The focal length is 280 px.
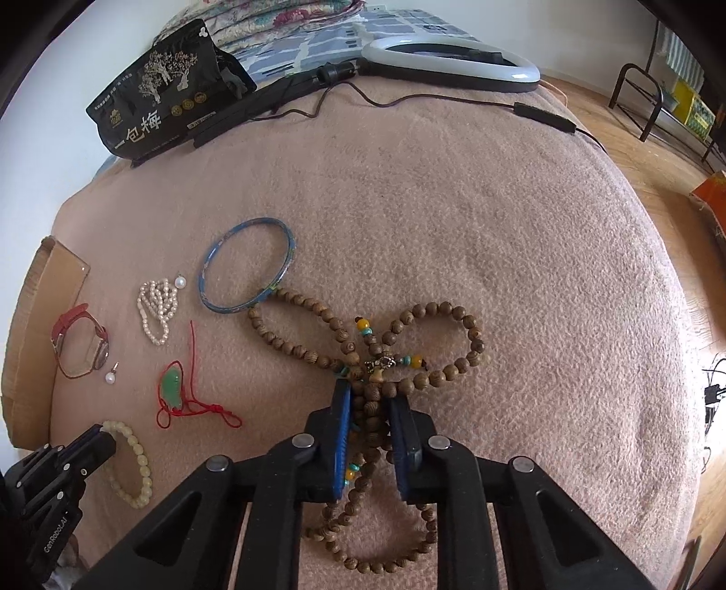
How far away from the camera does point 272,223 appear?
0.559 ft

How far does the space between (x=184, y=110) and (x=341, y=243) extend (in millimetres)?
297

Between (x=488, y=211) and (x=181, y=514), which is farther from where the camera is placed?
(x=488, y=211)

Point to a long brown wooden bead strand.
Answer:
[453,312]

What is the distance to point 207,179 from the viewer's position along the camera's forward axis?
209mm

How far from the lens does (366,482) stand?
0.351 feet

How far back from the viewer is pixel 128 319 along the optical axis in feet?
0.540

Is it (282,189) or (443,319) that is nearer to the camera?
(443,319)

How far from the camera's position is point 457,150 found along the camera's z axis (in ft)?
0.580

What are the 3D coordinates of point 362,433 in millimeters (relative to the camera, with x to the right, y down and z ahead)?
(-1, 51, 113)

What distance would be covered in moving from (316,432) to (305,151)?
0.208m

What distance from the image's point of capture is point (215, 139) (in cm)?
24.1

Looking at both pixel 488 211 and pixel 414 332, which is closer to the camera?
pixel 414 332

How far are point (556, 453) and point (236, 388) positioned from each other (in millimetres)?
167

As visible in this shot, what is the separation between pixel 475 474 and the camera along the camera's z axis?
6.2 cm

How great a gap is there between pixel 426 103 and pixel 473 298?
21.2 centimetres

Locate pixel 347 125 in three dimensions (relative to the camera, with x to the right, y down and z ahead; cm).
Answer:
(-1.5, -16.9, 20.6)

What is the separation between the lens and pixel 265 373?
13.4 cm

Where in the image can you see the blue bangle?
(247, 268)
